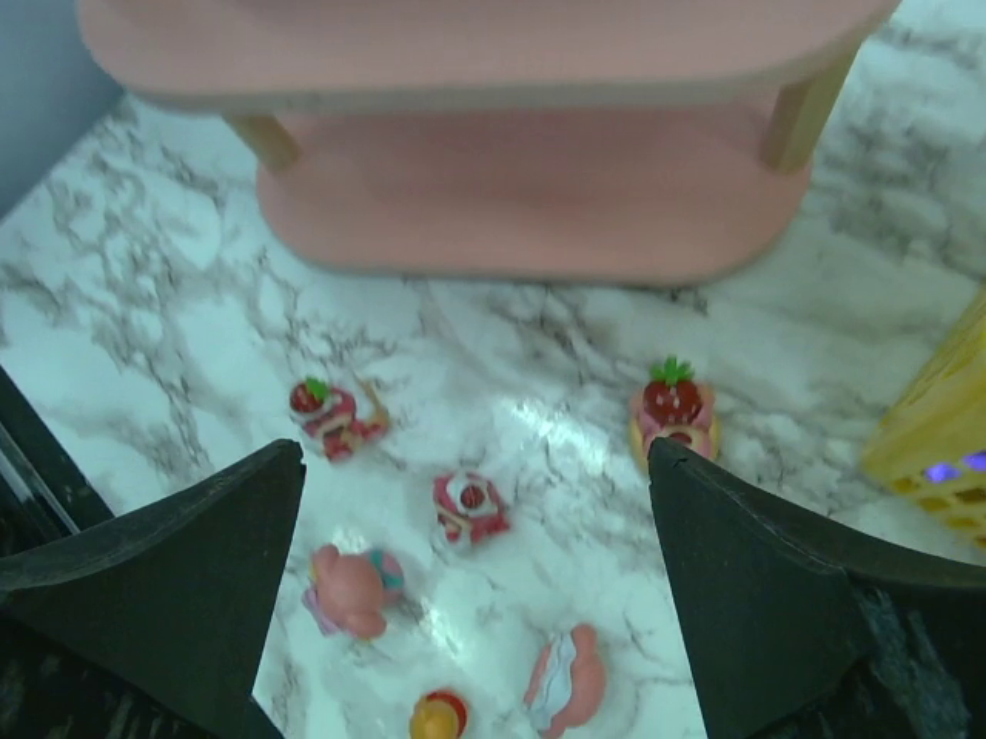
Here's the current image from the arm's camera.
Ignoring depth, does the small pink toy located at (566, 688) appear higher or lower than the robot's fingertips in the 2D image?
lower
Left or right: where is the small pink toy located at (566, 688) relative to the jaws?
right
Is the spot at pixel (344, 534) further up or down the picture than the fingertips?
down
